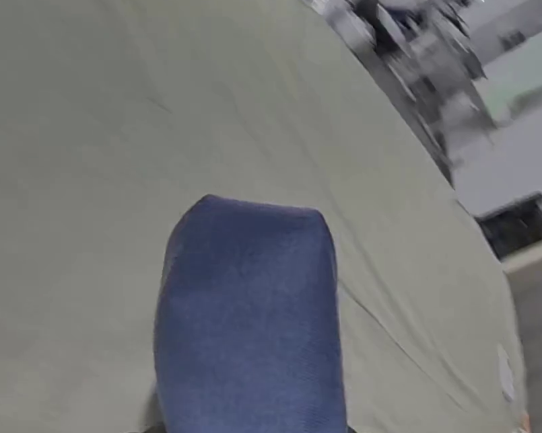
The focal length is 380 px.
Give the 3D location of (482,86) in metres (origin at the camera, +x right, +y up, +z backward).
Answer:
(2.388, 1.520, -3.813)

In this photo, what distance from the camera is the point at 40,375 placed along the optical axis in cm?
17.6

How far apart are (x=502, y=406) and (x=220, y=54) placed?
39.45 inches

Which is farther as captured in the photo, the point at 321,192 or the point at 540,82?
the point at 540,82

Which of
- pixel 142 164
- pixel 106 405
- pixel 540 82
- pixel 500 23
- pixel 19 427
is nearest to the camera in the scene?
pixel 19 427

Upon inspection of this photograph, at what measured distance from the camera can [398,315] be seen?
517 mm

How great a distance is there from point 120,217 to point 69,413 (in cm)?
14.0

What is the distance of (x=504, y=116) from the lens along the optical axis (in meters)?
3.445

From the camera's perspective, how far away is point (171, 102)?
35.9 centimetres

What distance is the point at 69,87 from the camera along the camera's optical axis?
0.905 ft

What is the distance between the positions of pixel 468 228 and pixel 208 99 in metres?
1.052

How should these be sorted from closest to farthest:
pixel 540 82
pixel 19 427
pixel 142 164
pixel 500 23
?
pixel 19 427 < pixel 142 164 < pixel 540 82 < pixel 500 23

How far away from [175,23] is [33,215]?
317 millimetres

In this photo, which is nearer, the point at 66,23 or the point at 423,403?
the point at 66,23

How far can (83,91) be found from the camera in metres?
0.285

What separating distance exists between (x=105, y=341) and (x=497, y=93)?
4419 mm

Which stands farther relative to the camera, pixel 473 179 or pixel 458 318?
pixel 473 179

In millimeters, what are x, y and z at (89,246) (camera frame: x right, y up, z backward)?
(-120, -18, -235)

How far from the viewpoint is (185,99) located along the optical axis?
0.375 meters

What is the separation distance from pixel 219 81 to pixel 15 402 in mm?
387

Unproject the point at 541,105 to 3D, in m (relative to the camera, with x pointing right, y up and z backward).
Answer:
(2.772, 1.208, -3.241)

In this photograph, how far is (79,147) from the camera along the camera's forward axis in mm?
261

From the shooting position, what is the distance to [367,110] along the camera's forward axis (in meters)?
0.824
